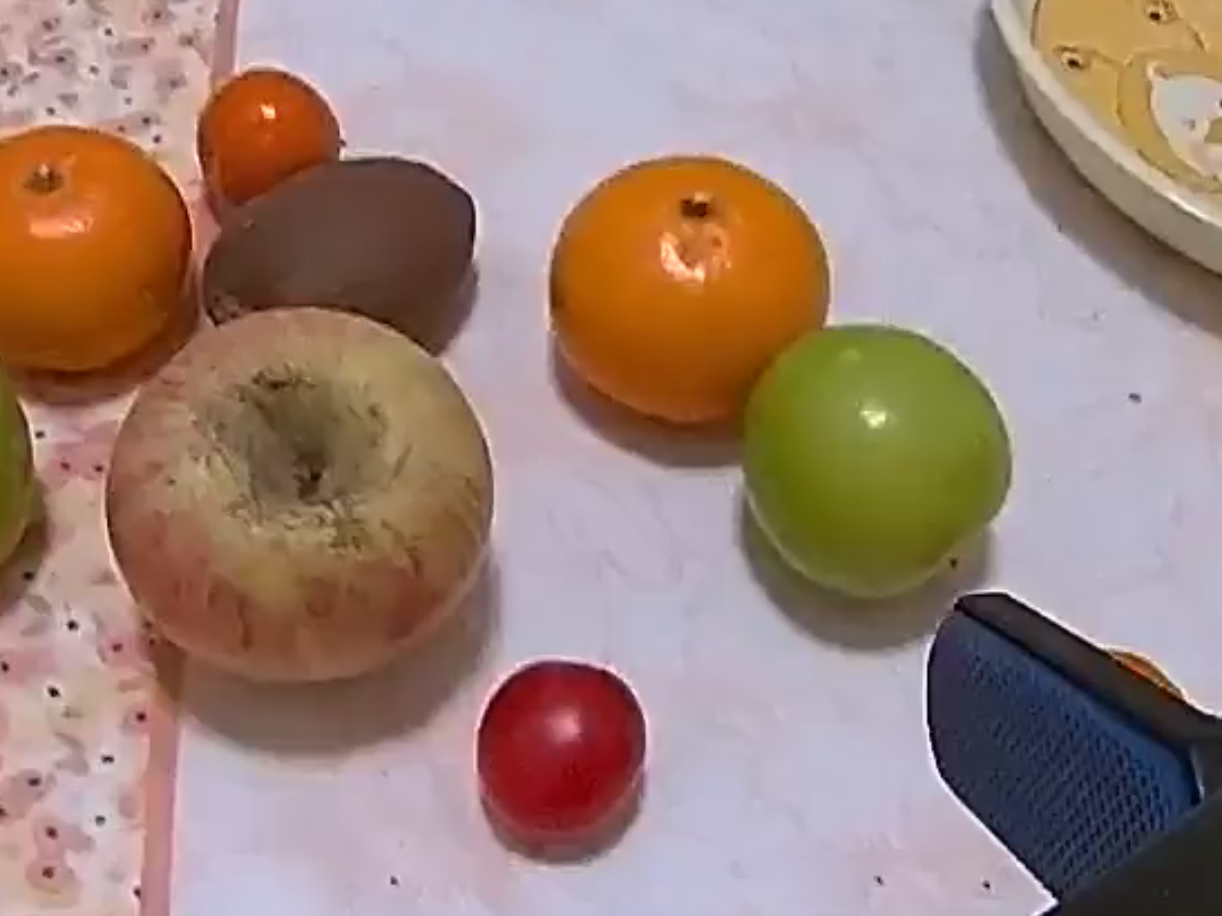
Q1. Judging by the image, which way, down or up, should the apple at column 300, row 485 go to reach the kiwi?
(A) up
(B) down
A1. A

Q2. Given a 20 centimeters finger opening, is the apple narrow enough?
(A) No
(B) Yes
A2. B

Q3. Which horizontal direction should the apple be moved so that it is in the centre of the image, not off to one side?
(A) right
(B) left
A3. A

